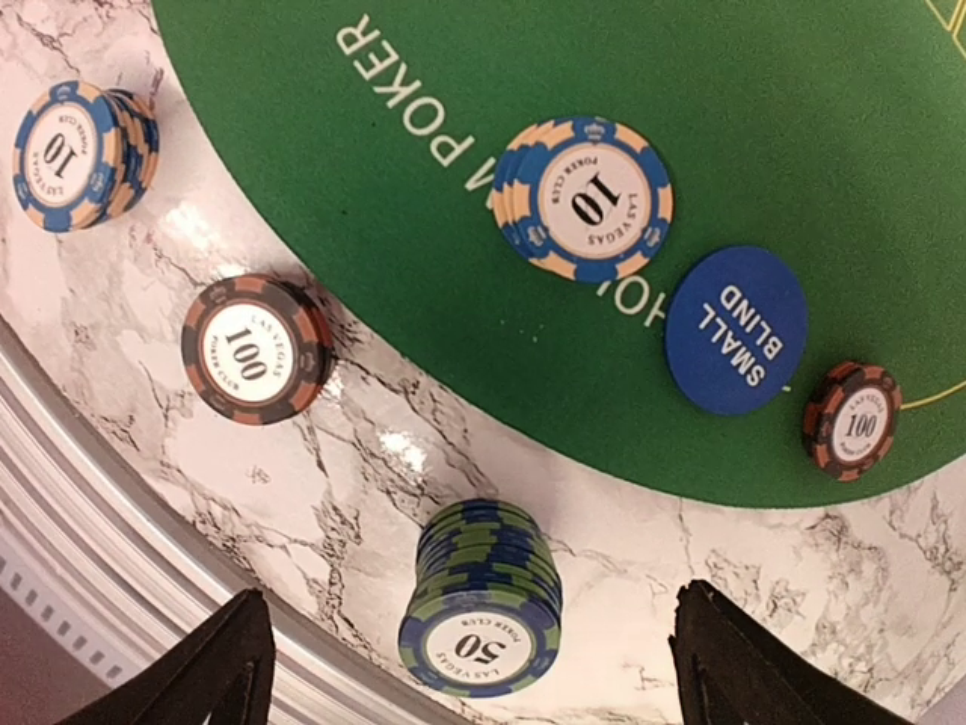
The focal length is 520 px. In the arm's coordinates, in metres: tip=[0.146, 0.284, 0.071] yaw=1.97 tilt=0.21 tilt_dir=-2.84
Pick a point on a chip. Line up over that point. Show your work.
Chip: at (853, 408)
Going straight down, the gripper lands at: (473, 557)
Gap right in the image ≈ 0.122 m
Gap up in the image ≈ 0.024 m
Image right, in the arm's axes = (cos(yaw), sin(yaw)) = (cos(1.97), sin(1.97)) = (-0.389, 0.921)
Image up, in the arm's axes = (-sin(yaw), cos(yaw)) = (-0.921, -0.389)
Move = gap right × image right + gap up × image up = 0.122 × (-0.389, 0.921) + 0.024 × (-0.921, -0.389) = (-0.070, 0.103) m
Target = tip + move = (0.146, 0.284) + (-0.070, 0.103) = (0.076, 0.387) m
Length of the move = √((-0.070)² + 0.103²) = 0.125 m
Lined up before moving (within 0.02 m)? 0.125 ≥ 0.02, so no
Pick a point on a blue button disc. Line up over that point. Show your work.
Blue button disc: at (735, 336)
Going straight down, the gripper lands at: (473, 557)
Gap right in the image ≈ 0.075 m
Gap up in the image ≈ 0.047 m
Image right, in the arm's axes = (cos(yaw), sin(yaw)) = (cos(1.97), sin(1.97)) = (-0.389, 0.921)
Image up, in the arm's axes = (-sin(yaw), cos(yaw)) = (-0.921, -0.389)
Move = gap right × image right + gap up × image up = 0.075 × (-0.389, 0.921) + 0.047 × (-0.921, -0.389) = (-0.072, 0.051) m
Target = tip + move = (0.146, 0.284) + (-0.072, 0.051) = (0.074, 0.335) m
Length of the move = √((-0.072)² + 0.051²) = 0.088 m
Lined up before moving (within 0.02 m)? 0.088 ≥ 0.02, so no
